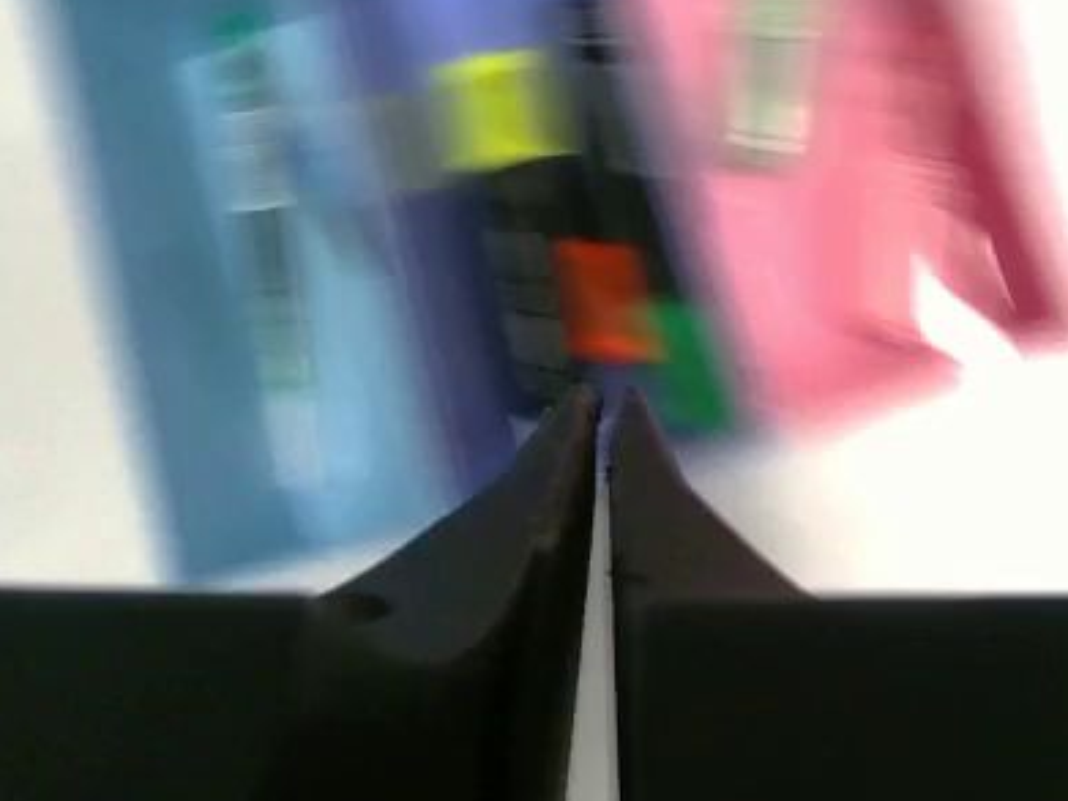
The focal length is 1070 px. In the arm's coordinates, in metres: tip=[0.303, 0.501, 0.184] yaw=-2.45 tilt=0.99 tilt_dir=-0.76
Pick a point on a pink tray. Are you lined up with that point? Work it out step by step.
Pink tray: at (976, 143)
Where the gripper would land if lowered vertically: (714, 405)
Error right in the image ~ 0.070 m
Error up in the image ~ 0.072 m
Image right, in the arm's axes = (cos(yaw), sin(yaw)) = (cos(-2.45), sin(-2.45)) = (-0.770, -0.638)
Image up, in the arm's axes = (-sin(yaw), cos(yaw)) = (0.638, -0.770)
Move = error right * image right + error up * image up = 0.070 * (-0.770, -0.638) + 0.072 * (0.638, -0.770) = (-0.008, -0.100) m
Goal = tip + move = (0.303, 0.501) + (-0.008, -0.100) = (0.295, 0.401) m
Distance to move = sqrt((-0.008)**2 + (-0.100)**2) = 0.100 m
Lined up (within 0.02 m)? 0.100 >= 0.02, so no
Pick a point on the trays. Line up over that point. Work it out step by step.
Trays: at (949, 31)
Where the gripper would land if lowered vertically: (714, 405)
Error right in the image ~ 0.062 m
Error up in the image ~ 0.099 m
Image right, in the arm's axes = (cos(yaw), sin(yaw)) = (cos(-2.45), sin(-2.45)) = (-0.770, -0.638)
Image up, in the arm's axes = (-sin(yaw), cos(yaw)) = (0.638, -0.770)
Move = error right * image right + error up * image up = 0.062 * (-0.770, -0.638) + 0.099 * (0.638, -0.770) = (0.015, -0.116) m
Goal = tip + move = (0.303, 0.501) + (0.015, -0.116) = (0.318, 0.385) m
Distance to move = sqrt(0.015**2 + (-0.116)**2) = 0.117 m
Lined up before the move (within 0.02 m)? 0.117 >= 0.02, so no
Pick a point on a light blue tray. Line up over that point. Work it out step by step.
Light blue tray: at (116, 280)
Where the gripper would land if lowered vertically: (714, 405)
Error right in the image ~ -0.146 m
Error up in the image ~ 0.030 m
Image right, in the arm's axes = (cos(yaw), sin(yaw)) = (cos(-2.45), sin(-2.45)) = (-0.770, -0.638)
Image up, in the arm's axes = (-sin(yaw), cos(yaw)) = (0.638, -0.770)
Move = error right * image right + error up * image up = -0.146 * (-0.770, -0.638) + 0.030 * (0.638, -0.770) = (0.132, 0.070) m
Goal = tip + move = (0.303, 0.501) + (0.132, 0.070) = (0.435, 0.571) m
Distance to move = sqrt(0.132**2 + 0.070**2) = 0.149 m
Lined up before the move (within 0.02 m)? 0.149 >= 0.02, so no
